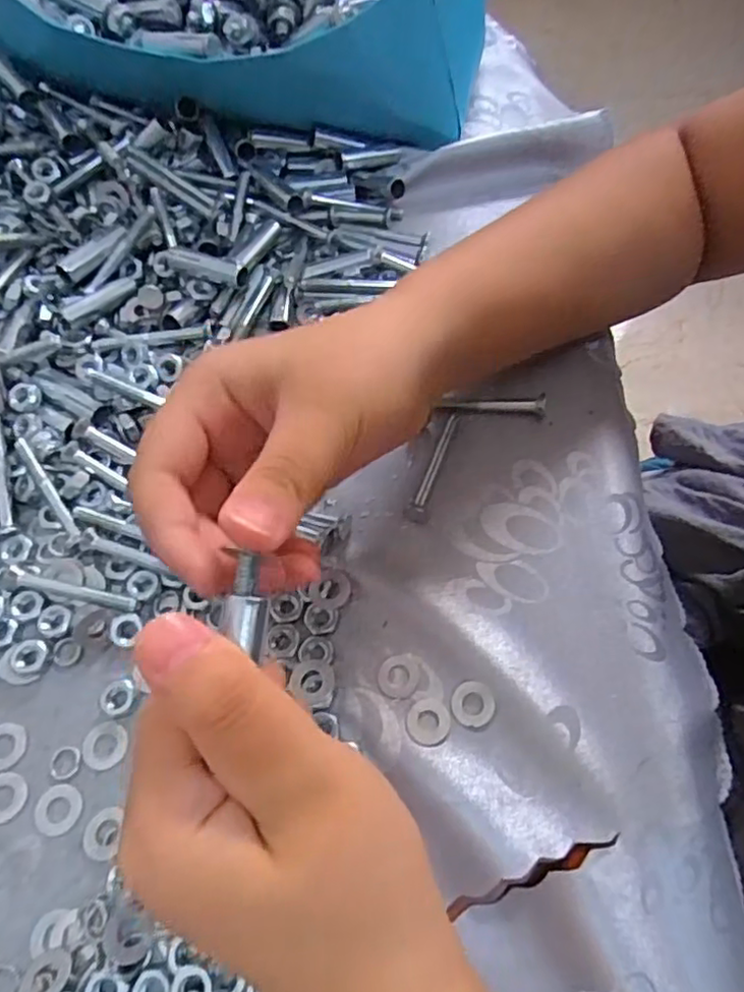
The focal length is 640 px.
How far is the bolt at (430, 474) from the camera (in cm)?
29.1
